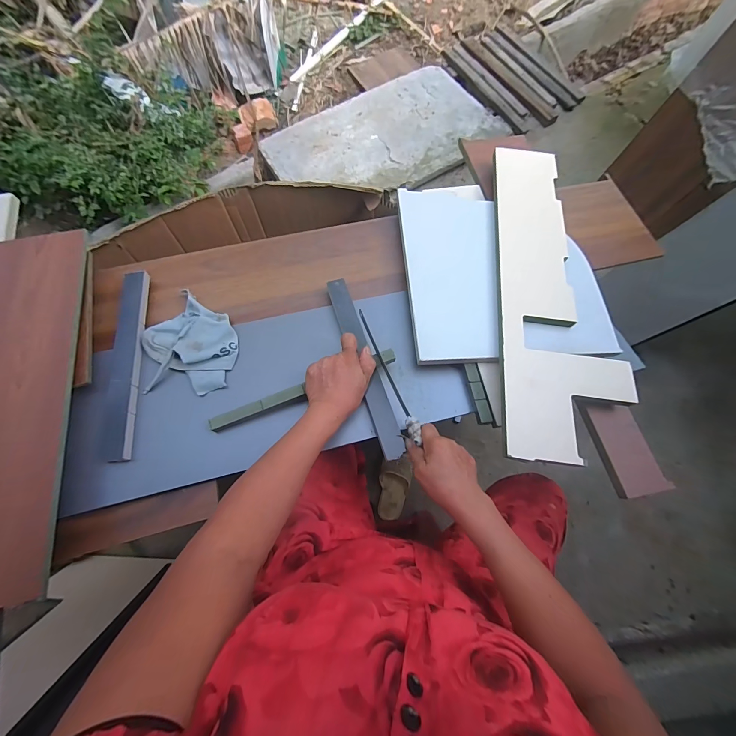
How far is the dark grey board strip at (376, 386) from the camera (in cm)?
51.8
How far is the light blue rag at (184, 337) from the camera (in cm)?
51.7
